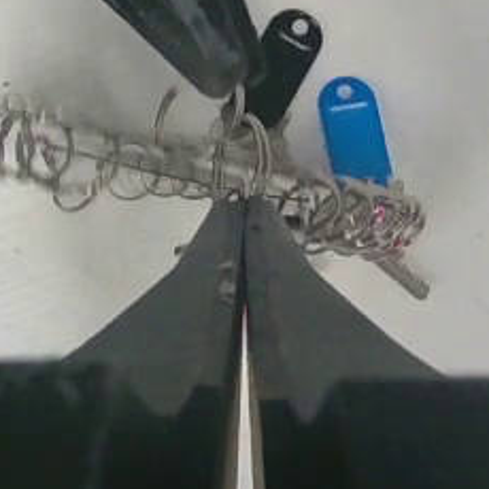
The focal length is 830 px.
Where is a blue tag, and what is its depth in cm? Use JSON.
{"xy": [349, 115], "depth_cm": 31.2}
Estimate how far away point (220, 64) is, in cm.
9.0
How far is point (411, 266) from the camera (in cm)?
31.9
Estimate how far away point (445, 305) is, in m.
0.321
